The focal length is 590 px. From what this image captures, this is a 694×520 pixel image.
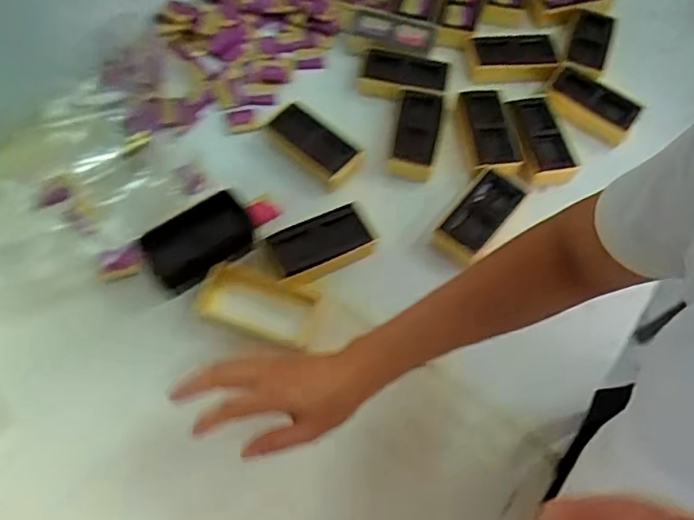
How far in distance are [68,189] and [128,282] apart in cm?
14.5

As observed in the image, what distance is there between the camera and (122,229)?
2.148 ft

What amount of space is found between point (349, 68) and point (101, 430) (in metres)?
0.523

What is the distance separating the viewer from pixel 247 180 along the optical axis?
675mm

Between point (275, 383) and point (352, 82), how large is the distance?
0.475 meters

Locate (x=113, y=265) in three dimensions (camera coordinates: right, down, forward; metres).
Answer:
(-0.232, 0.005, 0.584)

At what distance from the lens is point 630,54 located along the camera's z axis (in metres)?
0.784

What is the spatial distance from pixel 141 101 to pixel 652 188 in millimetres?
577

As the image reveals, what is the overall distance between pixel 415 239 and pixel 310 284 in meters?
0.125

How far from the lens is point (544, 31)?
779 mm

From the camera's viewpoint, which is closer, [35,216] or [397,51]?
[35,216]

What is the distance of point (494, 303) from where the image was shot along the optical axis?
0.463 metres

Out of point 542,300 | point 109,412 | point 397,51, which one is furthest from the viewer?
point 397,51

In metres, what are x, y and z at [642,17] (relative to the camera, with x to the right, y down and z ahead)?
(0.414, -0.339, 0.818)

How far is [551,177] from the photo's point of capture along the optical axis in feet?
2.219

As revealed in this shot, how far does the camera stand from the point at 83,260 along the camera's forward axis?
618 mm

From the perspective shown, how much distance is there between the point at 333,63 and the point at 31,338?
1.590ft

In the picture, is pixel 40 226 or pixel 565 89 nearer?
pixel 40 226

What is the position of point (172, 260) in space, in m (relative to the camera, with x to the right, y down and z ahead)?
(-0.176, 0.000, 0.592)

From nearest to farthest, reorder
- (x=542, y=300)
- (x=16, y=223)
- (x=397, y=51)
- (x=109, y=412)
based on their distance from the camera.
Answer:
(x=542, y=300), (x=109, y=412), (x=16, y=223), (x=397, y=51)

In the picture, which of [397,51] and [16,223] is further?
[397,51]

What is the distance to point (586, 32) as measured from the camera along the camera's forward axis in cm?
80.3

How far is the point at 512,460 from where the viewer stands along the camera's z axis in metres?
0.568
